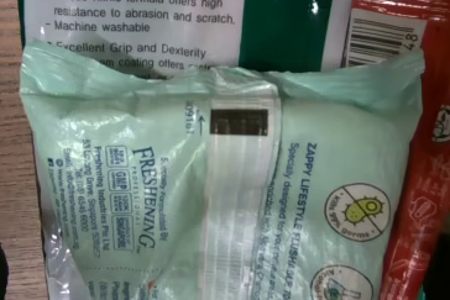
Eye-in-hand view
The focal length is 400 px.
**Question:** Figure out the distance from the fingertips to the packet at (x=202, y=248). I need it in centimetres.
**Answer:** About 1.1 cm.

